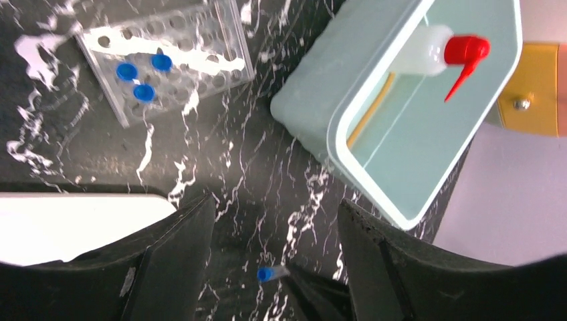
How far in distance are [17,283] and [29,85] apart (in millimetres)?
255

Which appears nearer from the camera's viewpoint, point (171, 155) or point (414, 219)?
point (171, 155)

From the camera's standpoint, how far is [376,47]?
25.2cm

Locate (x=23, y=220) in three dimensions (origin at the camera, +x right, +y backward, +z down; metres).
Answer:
(-0.218, -0.244, 0.049)

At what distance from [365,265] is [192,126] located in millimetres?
254

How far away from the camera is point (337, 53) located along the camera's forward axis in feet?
0.97

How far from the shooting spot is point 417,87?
44.3 cm

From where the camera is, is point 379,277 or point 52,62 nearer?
point 379,277

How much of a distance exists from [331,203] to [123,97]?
1.129ft

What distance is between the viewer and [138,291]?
0.07 metres

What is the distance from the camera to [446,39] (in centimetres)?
32.7

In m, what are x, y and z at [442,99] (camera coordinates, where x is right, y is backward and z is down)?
(0.234, -0.408, -0.090)

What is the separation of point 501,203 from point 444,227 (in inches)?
5.77

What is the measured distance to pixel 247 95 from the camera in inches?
13.13

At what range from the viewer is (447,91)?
41.1cm

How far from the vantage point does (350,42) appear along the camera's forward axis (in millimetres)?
291

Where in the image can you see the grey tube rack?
(167, 57)

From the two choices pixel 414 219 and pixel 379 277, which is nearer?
pixel 379 277
